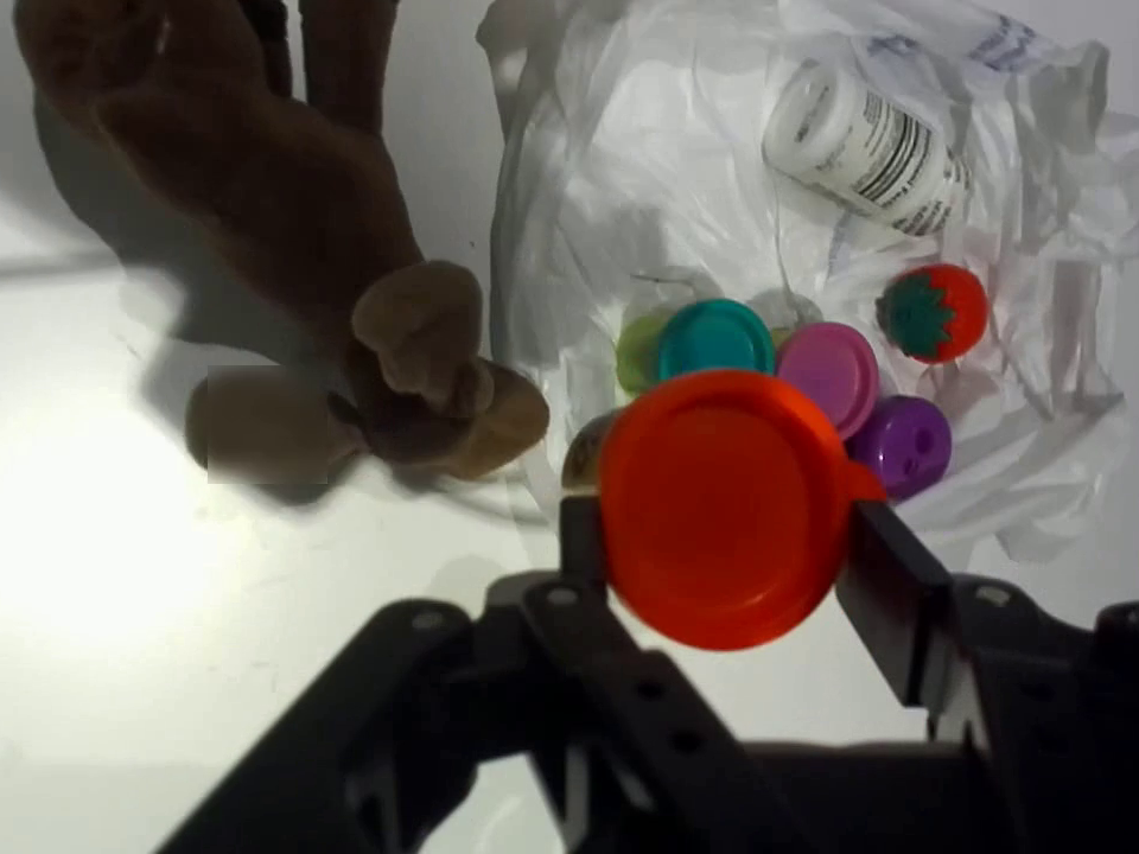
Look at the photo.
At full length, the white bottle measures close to 8.7 centimeters.
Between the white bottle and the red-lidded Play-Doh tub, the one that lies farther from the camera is the white bottle.
